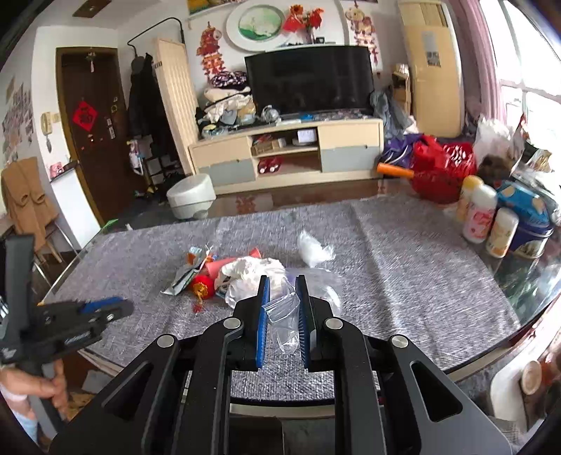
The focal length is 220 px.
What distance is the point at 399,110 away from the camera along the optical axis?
51.82 inches

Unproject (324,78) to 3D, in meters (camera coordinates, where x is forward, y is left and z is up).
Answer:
(1.458, -0.371, 1.281)

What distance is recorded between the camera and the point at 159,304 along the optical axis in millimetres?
305

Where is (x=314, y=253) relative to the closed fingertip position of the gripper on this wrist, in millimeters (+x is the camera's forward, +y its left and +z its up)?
(194, -50, 2)

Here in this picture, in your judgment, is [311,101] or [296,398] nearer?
[296,398]

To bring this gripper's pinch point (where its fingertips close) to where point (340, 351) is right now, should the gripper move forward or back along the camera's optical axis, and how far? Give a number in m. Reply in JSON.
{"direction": "back", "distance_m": 0.069}

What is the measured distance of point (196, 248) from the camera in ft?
1.293

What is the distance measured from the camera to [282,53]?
1.368 m

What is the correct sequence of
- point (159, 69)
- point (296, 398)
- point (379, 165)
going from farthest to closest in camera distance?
1. point (159, 69)
2. point (379, 165)
3. point (296, 398)

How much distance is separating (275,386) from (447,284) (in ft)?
0.891

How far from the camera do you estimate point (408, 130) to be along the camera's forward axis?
4.465ft

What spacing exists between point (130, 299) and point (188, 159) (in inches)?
56.86

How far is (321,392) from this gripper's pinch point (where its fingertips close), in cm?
14.1

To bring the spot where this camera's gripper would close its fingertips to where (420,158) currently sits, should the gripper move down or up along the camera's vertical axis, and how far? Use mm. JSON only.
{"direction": "up", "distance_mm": 213}

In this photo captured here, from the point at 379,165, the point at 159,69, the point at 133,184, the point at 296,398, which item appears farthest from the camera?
the point at 133,184

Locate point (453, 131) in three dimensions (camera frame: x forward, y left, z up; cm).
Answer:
(116.9, -137.9, 78.9)

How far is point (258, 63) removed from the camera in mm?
1419

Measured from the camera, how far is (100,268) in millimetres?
418

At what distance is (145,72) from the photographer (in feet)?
4.557

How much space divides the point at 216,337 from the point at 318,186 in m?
1.560

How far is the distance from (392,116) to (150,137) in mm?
2266

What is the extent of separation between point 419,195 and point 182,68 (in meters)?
1.986

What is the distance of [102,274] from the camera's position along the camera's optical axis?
0.397 meters

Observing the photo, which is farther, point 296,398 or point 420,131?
point 420,131

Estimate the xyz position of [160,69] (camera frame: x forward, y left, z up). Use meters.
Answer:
(1.065, 0.880, 1.187)

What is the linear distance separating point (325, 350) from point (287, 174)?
160.2 centimetres
